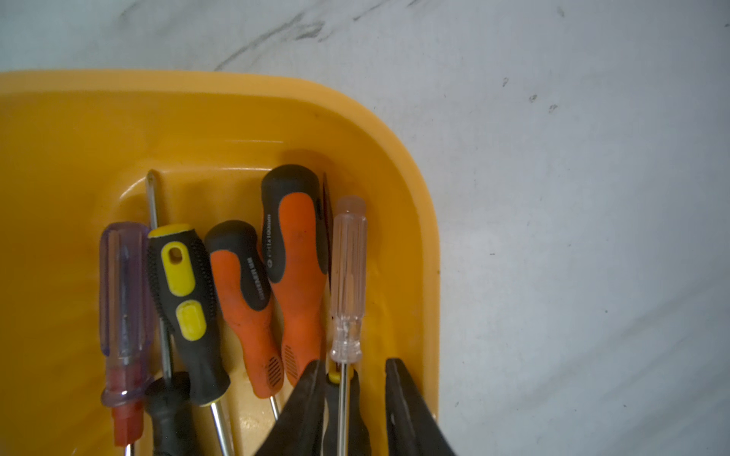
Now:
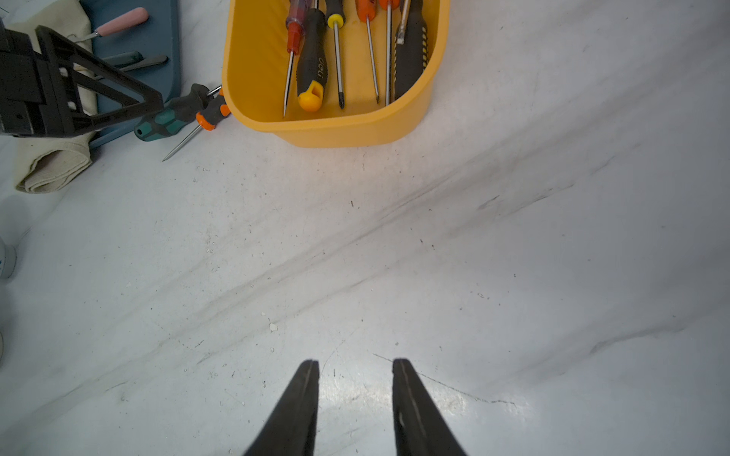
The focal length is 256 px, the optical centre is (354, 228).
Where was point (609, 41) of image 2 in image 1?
[560, 434]
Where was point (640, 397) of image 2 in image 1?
out of view
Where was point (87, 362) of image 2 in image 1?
out of view
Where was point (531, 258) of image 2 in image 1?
out of view
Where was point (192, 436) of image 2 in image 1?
out of view
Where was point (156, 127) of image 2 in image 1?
out of view
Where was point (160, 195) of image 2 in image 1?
out of view
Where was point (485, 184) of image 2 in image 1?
out of view
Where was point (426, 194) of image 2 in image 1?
out of view
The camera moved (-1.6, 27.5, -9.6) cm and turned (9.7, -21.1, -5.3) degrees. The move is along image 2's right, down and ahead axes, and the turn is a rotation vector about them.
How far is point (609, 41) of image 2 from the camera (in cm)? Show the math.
Match in image 1: (560, 434)
Lens distortion: small, but non-square pixels can throw off triangulation
Estimated depth: about 17.7 cm
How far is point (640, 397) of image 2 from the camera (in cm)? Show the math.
Match in image 1: out of view, so can't triangulate
Estimated depth: about 15.4 cm
